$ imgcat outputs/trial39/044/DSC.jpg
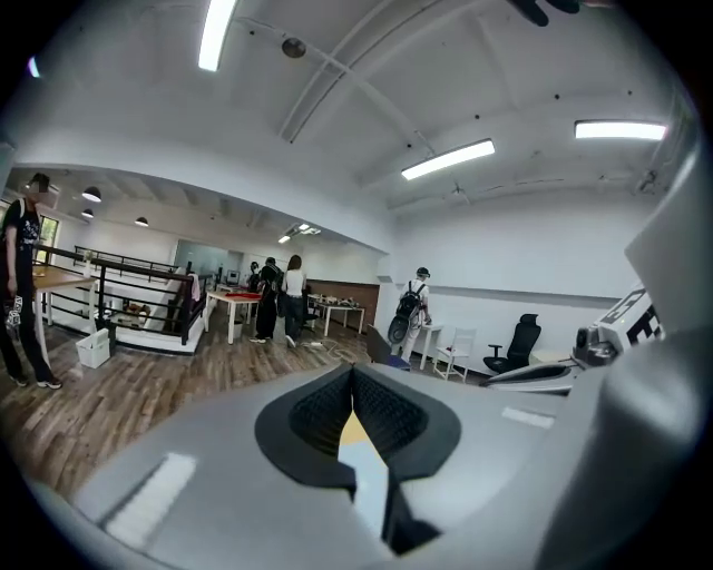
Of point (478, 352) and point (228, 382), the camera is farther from point (478, 352).
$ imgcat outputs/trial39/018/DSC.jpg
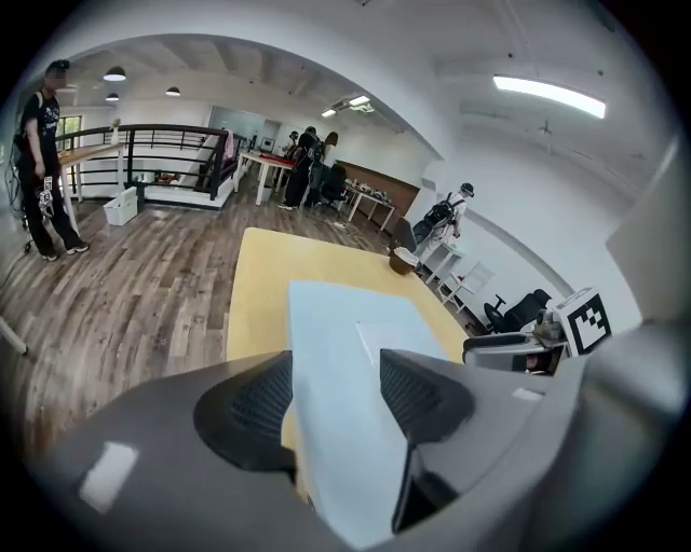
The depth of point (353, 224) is 380 centimeters.
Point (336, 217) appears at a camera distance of 373 centimeters.
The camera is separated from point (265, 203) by 265 centimeters.
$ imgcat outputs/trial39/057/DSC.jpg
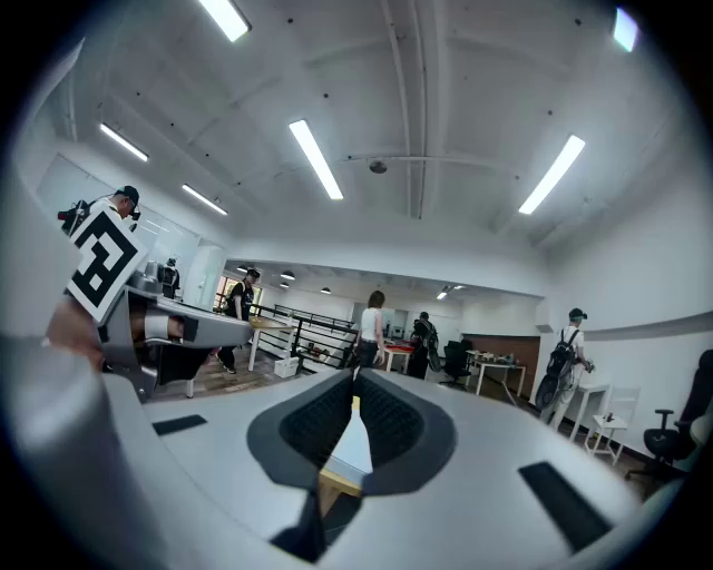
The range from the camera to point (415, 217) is 333 centimeters.
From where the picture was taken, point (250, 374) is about 221 centimeters away.
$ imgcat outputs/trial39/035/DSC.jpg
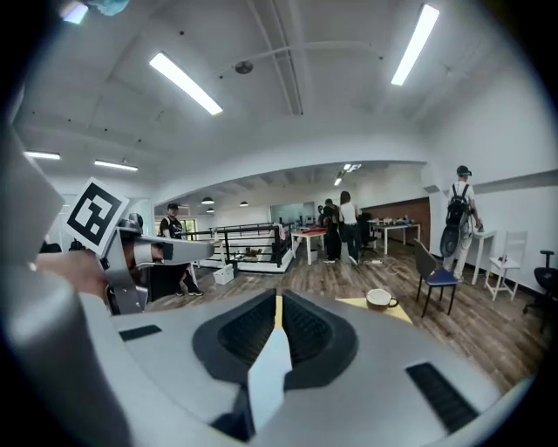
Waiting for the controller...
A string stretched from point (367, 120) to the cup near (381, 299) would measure 348 centimeters.
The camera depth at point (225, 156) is 297 centimeters.
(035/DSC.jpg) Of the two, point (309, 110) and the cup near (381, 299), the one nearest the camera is the cup near (381, 299).
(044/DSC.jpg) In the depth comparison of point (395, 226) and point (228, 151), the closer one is point (228, 151).
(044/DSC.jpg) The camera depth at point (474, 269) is 268 centimeters.
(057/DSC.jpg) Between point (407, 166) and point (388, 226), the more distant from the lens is point (388, 226).
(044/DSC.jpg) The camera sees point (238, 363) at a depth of 183 centimeters.
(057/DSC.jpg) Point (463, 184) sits 227 centimeters from the camera.
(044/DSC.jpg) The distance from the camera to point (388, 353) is 153 centimeters.
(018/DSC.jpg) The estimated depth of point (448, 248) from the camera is 252 centimeters.
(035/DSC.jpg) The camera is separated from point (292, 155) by 259 centimeters.
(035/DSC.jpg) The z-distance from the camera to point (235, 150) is 289 centimeters.
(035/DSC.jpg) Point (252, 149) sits 279 centimeters from the camera.
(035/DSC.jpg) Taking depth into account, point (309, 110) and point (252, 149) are 162 centimeters apart.
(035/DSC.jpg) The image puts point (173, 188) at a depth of 352 centimeters.
